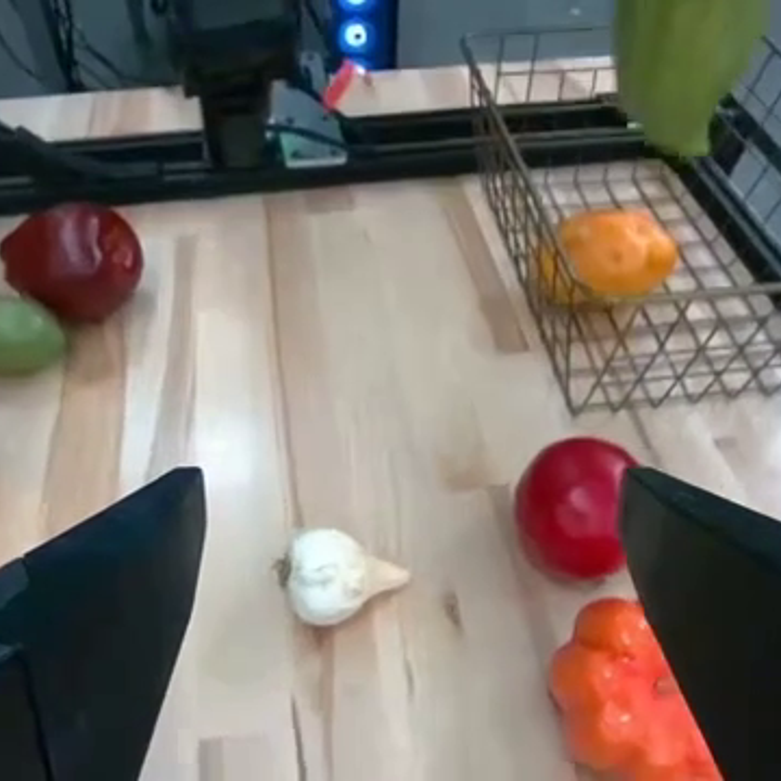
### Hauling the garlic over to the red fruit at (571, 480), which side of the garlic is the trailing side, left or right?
left

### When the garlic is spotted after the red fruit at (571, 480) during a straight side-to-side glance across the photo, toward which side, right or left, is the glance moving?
left

